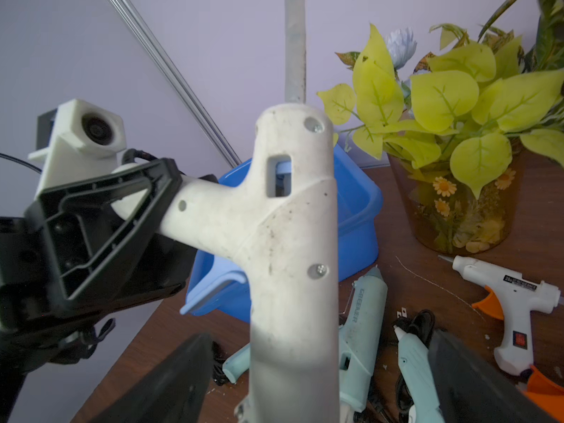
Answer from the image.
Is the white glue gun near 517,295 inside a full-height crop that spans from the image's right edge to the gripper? yes
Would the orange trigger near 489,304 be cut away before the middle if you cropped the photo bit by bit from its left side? no
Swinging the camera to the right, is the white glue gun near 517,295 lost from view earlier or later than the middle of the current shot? later
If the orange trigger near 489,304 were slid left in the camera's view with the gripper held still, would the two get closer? yes
